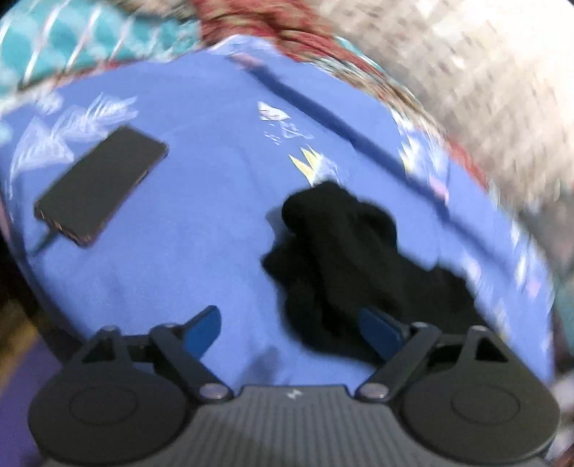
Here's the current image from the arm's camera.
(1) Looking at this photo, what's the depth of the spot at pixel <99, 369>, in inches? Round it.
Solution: About 2 in.
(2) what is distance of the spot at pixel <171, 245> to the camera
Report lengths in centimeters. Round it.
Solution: Depth: 21 cm.
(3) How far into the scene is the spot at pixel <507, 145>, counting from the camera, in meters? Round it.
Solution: 1.05 m.
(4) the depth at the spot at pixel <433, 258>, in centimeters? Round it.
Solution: Around 47 cm.
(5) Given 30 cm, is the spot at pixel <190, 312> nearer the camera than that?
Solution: yes
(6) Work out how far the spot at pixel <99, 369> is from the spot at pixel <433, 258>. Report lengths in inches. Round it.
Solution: I get 21 in.
